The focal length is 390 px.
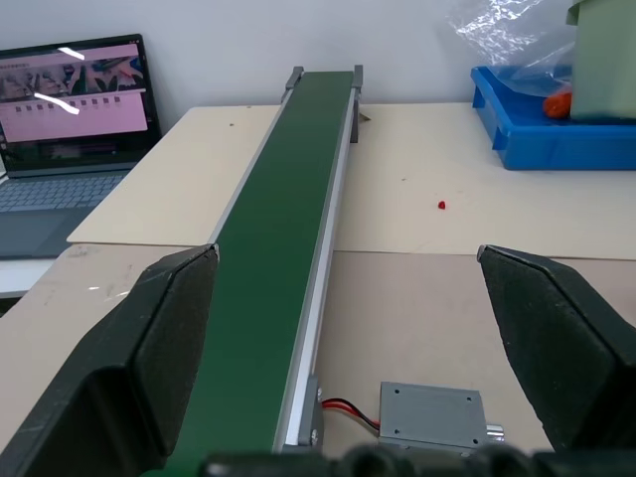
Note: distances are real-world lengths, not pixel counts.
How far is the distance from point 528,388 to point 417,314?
9.68 inches

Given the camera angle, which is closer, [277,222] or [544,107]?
[277,222]

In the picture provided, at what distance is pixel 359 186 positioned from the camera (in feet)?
1.61

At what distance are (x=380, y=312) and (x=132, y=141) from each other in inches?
24.21

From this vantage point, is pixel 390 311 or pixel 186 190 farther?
pixel 186 190

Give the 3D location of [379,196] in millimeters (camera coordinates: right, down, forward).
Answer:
(74, -53, 470)

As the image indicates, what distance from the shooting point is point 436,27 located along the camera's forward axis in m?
0.60

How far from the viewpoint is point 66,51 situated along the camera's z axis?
693 mm

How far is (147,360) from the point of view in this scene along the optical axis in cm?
6.2

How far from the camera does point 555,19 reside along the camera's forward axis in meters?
0.54

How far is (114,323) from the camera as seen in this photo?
65 mm

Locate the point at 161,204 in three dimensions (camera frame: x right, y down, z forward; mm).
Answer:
(-193, -45, 487)

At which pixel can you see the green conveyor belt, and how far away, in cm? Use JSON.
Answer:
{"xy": [273, 279], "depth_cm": 26.8}

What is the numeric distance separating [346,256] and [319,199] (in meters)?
0.07

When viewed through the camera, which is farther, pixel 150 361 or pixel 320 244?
pixel 320 244

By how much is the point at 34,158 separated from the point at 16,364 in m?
0.61

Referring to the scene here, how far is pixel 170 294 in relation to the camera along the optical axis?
0.236 ft

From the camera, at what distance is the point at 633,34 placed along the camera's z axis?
0.41 meters
